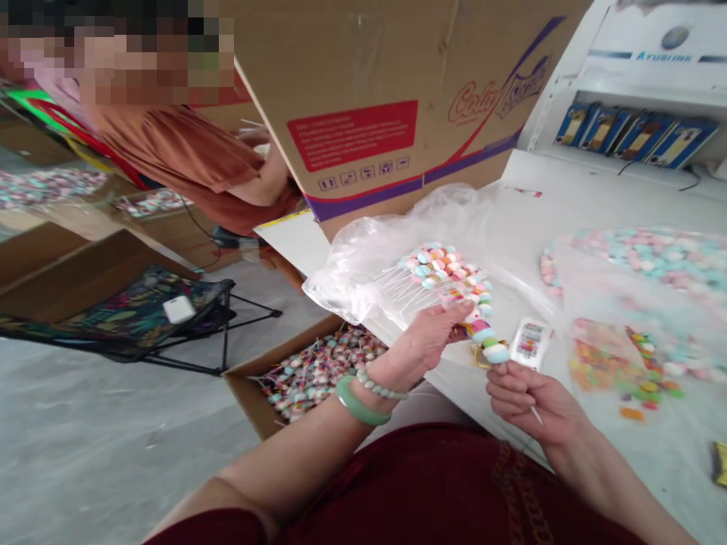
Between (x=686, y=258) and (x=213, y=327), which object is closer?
(x=686, y=258)

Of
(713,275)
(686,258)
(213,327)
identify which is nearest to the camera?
(713,275)

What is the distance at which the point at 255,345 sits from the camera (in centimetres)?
127.2

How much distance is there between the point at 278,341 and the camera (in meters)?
1.26

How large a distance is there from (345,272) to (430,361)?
283mm

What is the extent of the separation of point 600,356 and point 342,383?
1.338 ft

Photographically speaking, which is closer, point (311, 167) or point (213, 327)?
point (311, 167)

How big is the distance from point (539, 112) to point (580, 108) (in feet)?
0.75

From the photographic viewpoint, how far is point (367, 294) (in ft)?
1.46

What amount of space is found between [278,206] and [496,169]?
74.1cm

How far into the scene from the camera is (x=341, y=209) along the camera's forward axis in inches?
20.90

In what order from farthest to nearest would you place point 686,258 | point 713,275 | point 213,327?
point 213,327
point 686,258
point 713,275

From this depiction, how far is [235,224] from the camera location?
1000 millimetres

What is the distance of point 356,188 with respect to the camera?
0.49 metres

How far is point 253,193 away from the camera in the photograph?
2.726 ft

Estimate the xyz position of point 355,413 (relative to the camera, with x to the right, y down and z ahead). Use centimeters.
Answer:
(-0.5, 18.2, 24.8)

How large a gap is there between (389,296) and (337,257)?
0.14m

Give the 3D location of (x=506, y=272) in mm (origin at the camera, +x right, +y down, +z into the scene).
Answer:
(284, 0, 432)

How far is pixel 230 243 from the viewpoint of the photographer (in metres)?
1.09

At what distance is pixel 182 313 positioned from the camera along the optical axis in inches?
41.34

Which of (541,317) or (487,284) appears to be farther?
(487,284)

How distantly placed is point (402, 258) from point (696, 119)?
3.968 ft

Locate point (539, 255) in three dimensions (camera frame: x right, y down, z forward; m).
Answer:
(0.418, -0.055, 0.496)
